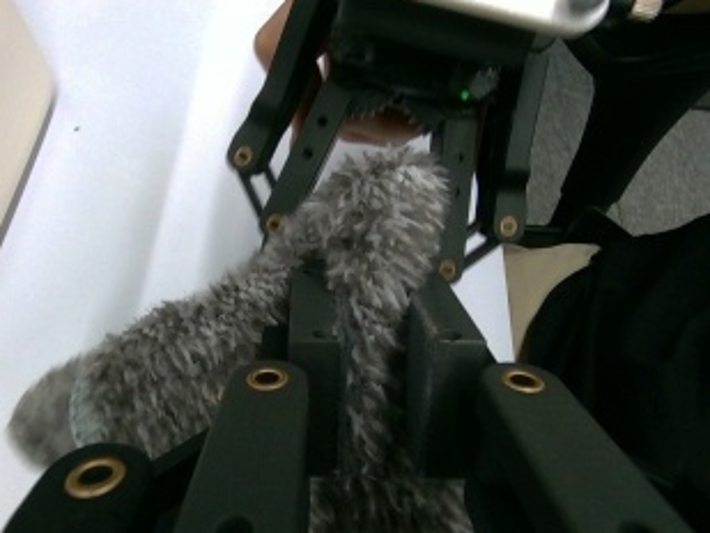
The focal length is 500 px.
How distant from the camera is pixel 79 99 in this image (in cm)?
31.7

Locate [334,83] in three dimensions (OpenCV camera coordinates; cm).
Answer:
(-0.6, -5.3, 14.5)

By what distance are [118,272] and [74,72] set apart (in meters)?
0.158

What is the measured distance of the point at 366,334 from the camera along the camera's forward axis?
88 millimetres

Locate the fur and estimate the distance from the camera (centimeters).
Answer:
(361, 292), 8.8 centimeters

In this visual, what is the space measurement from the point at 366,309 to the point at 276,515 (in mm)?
45

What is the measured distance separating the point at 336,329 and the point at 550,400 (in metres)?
0.033

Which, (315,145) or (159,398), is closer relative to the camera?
(159,398)

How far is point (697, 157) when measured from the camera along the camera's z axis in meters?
1.208

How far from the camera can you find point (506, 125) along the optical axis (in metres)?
0.147

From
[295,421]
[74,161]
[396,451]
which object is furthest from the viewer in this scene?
[74,161]

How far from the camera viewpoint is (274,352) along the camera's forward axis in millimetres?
89

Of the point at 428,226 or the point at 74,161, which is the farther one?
the point at 74,161

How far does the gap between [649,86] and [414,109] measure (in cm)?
32.2

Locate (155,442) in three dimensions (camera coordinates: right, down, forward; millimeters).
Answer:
(-39, 34, 94)

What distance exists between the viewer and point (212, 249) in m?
0.283

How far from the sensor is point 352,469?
0.086 meters

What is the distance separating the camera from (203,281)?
10.79 inches
